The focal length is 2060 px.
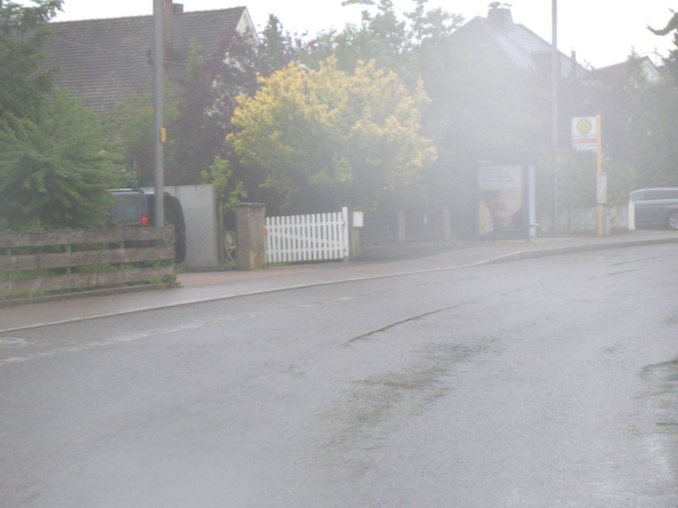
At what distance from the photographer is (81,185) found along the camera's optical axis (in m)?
28.5

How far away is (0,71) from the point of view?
3014 cm

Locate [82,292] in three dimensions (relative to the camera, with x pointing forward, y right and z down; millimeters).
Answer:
(27144, -3393, 507)

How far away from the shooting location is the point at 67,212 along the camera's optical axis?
2881 centimetres

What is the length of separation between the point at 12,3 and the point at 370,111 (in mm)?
15597

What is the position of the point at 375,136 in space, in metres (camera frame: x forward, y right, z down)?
(44.30, 0.80, -2.52)

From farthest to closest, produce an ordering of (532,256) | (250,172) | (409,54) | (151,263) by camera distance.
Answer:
1. (250,172)
2. (409,54)
3. (532,256)
4. (151,263)

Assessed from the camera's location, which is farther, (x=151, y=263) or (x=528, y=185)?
(x=528, y=185)

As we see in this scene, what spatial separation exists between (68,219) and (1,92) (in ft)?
7.36

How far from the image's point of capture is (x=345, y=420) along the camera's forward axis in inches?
553

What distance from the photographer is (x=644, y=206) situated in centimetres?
6271

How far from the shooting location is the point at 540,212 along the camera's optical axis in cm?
5171

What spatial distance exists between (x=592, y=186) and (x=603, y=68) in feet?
18.5

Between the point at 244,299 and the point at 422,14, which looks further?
the point at 422,14

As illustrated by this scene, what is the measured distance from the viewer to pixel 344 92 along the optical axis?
45822mm

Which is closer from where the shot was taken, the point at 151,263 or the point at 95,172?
the point at 95,172

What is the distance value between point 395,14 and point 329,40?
188 inches

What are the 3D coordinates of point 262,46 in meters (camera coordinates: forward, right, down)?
(57.29, -2.13, -5.75)

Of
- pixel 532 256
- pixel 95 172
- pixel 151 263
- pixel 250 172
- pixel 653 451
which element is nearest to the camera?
pixel 653 451

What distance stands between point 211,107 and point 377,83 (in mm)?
12041

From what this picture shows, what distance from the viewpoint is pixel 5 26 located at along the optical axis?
30.7 m

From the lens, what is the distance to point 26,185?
1140 inches

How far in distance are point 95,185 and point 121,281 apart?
1410 mm
